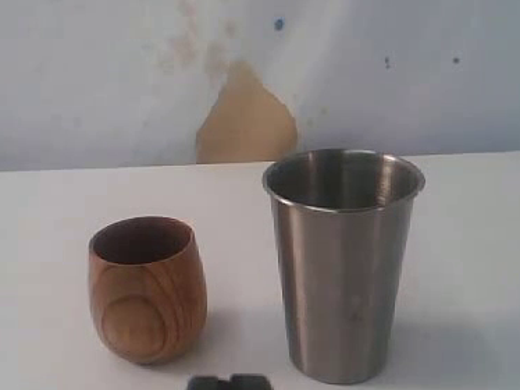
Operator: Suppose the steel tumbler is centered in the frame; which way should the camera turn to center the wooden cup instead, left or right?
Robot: Left.
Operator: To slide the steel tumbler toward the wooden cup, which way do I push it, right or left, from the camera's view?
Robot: Left.
